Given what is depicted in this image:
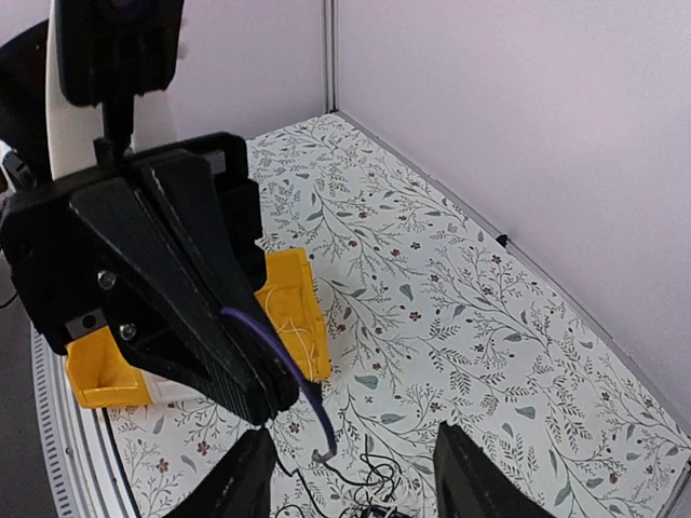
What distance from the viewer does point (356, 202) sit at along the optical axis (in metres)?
0.703

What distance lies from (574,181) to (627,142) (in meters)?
0.114

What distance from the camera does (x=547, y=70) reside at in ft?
1.419

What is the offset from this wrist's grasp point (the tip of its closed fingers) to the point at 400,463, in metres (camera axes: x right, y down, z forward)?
(0.063, 0.199, 0.302)

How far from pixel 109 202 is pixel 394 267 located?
1.756 ft

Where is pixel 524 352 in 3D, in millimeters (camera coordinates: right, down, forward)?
(263, 142, 491)

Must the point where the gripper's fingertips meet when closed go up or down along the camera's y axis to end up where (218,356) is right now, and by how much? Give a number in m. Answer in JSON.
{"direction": "up", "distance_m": 0.032}

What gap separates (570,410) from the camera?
1.394ft

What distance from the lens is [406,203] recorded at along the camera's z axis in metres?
0.703

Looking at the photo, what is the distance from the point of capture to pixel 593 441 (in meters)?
0.389

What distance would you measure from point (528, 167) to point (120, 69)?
601 millimetres

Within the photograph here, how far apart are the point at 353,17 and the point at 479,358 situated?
0.774m

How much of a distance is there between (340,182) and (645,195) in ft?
1.827

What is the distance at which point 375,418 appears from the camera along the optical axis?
1.431ft

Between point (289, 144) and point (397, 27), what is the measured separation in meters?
0.369

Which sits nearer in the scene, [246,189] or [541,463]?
[246,189]

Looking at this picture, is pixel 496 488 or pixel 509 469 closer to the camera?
pixel 496 488

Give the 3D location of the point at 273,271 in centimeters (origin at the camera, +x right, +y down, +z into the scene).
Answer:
(-10.5, 2.1, 52.2)

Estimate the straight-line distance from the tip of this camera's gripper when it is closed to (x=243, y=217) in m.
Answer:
0.104

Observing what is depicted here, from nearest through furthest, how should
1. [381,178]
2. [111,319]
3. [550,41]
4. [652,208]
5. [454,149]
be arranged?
[111,319], [652,208], [550,41], [454,149], [381,178]

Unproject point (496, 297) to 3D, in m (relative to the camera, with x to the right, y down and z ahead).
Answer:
(0.239, 0.065, 0.557)

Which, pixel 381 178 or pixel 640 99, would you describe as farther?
pixel 381 178

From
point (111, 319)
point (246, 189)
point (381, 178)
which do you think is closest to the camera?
point (111, 319)

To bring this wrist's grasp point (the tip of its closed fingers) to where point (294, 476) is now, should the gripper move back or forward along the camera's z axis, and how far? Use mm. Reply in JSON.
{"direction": "forward", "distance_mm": 292}

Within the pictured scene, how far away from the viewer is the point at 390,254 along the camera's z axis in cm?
61.7

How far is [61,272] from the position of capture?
93mm

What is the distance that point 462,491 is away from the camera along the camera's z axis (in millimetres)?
73
